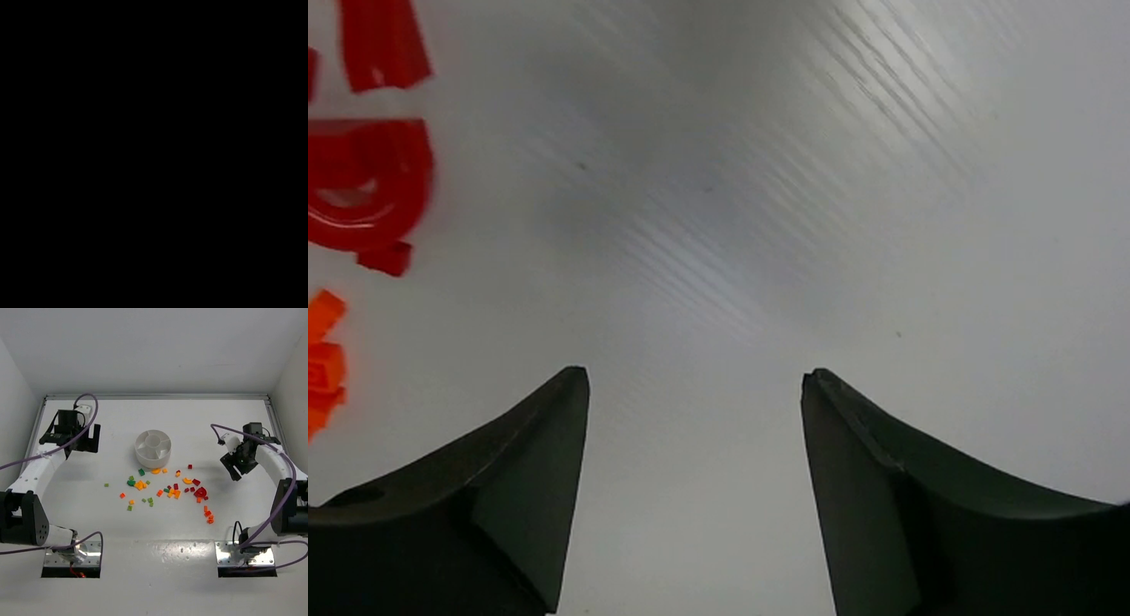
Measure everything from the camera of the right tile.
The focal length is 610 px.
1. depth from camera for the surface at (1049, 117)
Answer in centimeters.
The depth is 18.3 centimeters.
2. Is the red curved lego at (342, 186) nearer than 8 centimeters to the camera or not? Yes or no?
no
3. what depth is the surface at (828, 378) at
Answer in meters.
Roughly 0.134 meters.
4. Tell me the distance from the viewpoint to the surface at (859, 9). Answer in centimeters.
Around 16.6 centimeters.
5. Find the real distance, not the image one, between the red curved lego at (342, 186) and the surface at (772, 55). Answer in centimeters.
Roughly 13.5 centimeters in a straight line.
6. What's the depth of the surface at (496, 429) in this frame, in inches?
Depth: 4.0 inches.
